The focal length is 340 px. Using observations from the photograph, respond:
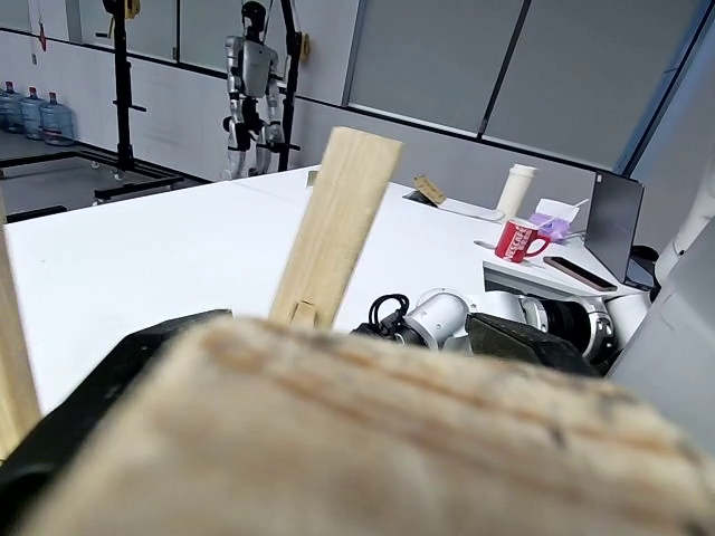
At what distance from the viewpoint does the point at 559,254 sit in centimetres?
89.8

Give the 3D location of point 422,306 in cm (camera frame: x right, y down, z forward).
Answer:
(6.8, 1.4, 35.0)

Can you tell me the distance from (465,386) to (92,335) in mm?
394

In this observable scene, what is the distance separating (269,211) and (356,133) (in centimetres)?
72.8

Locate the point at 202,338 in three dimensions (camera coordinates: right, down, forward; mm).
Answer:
(-28, 9, 63)

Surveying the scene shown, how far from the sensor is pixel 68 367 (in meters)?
0.297

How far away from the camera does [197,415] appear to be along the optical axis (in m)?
0.048

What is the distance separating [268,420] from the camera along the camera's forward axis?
4.8 centimetres

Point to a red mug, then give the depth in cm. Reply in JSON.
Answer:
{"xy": [517, 240], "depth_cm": 78.5}

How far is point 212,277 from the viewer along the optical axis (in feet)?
1.572

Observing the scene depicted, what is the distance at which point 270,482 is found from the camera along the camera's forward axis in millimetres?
43

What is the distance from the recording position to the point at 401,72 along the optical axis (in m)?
2.197

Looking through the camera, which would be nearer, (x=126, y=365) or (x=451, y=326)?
(x=126, y=365)

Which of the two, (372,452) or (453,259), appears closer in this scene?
(372,452)

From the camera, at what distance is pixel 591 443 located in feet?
0.177

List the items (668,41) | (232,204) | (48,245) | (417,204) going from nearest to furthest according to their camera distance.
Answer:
(48,245), (232,204), (417,204), (668,41)

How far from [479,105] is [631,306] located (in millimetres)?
2253

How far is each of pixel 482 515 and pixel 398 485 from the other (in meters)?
0.012
